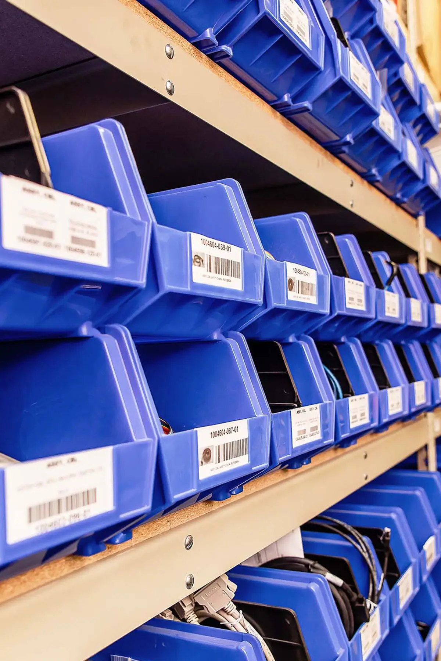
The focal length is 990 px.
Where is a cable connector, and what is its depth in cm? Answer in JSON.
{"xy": [215, 594], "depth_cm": 98.2}
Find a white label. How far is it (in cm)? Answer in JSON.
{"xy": [56, 492], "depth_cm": 64.2}
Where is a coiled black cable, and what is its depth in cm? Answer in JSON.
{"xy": [334, 584], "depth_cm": 115.2}
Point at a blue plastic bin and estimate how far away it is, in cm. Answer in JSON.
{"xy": [197, 265], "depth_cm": 77.1}
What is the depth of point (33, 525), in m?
0.631
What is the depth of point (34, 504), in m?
0.630
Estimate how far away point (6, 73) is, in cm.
85.7
